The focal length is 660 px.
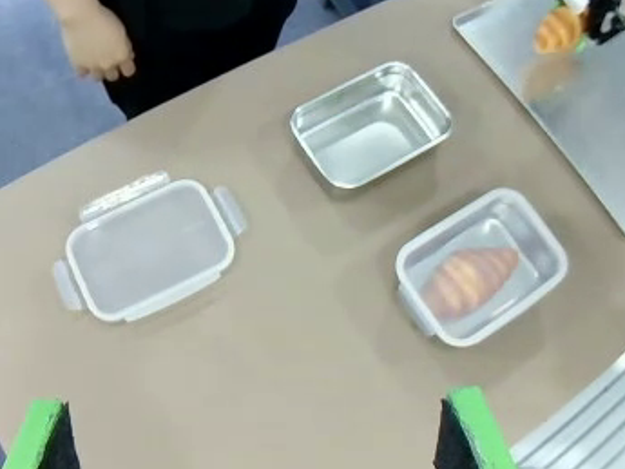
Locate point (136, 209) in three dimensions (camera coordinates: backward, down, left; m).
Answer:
(-0.779, -0.031, 0.213)

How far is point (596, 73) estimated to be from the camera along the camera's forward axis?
926 millimetres

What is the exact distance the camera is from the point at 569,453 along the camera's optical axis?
848mm

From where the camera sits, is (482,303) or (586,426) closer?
(482,303)

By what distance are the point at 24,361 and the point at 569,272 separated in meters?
0.678

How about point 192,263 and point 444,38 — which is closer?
point 192,263

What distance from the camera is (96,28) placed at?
74.9 centimetres

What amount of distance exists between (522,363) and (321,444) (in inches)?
10.18

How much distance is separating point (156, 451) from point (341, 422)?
0.207 m

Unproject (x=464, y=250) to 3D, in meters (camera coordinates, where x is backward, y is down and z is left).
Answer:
(-0.771, 0.019, -0.182)

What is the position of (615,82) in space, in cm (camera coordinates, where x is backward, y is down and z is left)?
(-92.3, -23.1, -46.9)

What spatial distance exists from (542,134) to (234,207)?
0.438 m

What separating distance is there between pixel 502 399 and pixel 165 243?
0.439 meters

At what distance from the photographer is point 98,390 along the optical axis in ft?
2.295

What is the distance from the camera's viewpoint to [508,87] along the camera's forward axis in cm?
89.9

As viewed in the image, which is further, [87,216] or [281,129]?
[281,129]

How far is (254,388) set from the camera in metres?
0.716

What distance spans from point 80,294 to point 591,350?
62.5cm

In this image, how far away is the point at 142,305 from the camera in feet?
2.391

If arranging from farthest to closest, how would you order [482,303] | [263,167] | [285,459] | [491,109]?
[491,109] > [263,167] > [482,303] > [285,459]

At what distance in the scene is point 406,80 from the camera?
83.9 cm

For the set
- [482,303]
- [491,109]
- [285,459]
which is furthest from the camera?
[491,109]

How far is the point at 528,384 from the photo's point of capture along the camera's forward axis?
2.436ft
